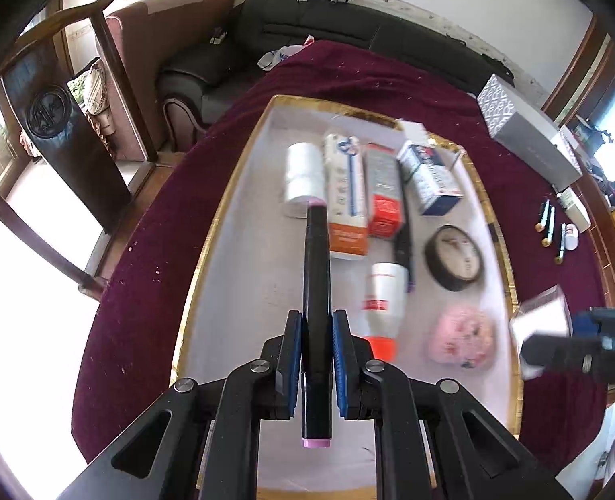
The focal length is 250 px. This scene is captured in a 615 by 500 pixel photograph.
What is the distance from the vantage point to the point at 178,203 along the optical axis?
176 millimetres

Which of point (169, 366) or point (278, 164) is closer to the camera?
point (169, 366)

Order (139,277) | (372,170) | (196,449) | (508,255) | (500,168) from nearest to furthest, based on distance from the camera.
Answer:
1. (196,449)
2. (139,277)
3. (372,170)
4. (508,255)
5. (500,168)

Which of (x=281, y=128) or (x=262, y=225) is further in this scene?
(x=281, y=128)

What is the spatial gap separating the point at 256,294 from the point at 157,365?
82mm

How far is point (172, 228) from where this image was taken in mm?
165

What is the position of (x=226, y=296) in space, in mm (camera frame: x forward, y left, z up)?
(150, 52, -30)

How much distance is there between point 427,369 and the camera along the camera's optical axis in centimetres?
14.8

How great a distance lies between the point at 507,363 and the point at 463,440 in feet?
0.51

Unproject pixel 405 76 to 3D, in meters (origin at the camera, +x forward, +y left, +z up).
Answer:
(0.411, -0.213, 0.384)

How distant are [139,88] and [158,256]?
44.72 inches

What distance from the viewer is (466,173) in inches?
8.83

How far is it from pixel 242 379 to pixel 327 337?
49 mm

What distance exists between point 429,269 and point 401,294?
5.7cm

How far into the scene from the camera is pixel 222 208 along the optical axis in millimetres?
138

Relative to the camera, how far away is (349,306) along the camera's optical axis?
6.37 inches

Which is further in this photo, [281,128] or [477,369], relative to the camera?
[281,128]

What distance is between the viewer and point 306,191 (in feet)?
0.55

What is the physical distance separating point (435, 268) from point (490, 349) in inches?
3.22

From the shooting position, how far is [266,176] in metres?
0.20

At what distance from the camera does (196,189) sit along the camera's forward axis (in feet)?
0.61

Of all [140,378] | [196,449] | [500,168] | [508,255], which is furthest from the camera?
[500,168]

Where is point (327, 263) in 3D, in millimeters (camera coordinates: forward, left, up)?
(131, -10, -7)
